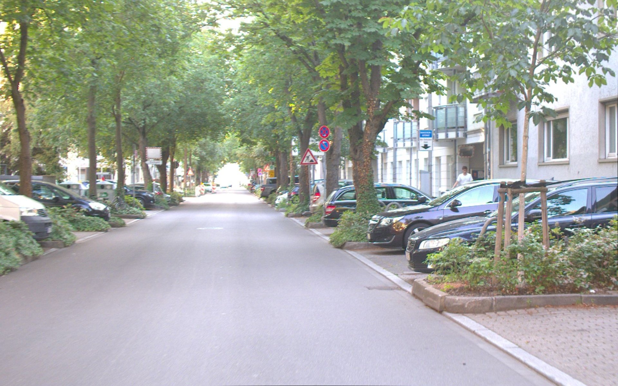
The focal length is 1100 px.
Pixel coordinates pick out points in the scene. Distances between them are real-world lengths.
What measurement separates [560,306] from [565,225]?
122 inches

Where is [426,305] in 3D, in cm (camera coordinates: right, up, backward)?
(156, -150, -1438)

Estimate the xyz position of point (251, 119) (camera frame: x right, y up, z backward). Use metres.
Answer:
(-3.61, 4.50, -71.55)

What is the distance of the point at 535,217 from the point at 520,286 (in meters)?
3.33

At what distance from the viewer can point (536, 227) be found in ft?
50.9

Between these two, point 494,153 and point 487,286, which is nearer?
point 487,286

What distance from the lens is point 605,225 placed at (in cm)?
1619

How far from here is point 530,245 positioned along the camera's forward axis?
13.1 meters

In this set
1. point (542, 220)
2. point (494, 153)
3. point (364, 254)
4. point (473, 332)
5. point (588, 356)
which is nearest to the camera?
point (588, 356)

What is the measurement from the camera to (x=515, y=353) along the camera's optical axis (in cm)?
1013

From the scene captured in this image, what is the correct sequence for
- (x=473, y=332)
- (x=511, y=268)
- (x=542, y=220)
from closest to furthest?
1. (x=473, y=332)
2. (x=511, y=268)
3. (x=542, y=220)

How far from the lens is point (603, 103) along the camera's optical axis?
92.2ft

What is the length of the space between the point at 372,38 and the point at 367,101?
3421 millimetres

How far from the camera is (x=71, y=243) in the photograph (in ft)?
87.0

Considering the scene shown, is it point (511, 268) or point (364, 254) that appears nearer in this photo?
point (511, 268)

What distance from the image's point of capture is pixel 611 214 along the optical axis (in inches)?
639

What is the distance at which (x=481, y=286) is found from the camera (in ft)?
43.7

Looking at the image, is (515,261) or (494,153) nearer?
(515,261)

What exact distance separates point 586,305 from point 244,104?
4923 centimetres

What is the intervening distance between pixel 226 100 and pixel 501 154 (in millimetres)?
34534

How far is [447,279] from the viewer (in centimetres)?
1495

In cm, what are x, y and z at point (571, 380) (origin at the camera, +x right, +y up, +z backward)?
(210, -151, -875)

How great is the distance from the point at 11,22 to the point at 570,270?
52.5 feet
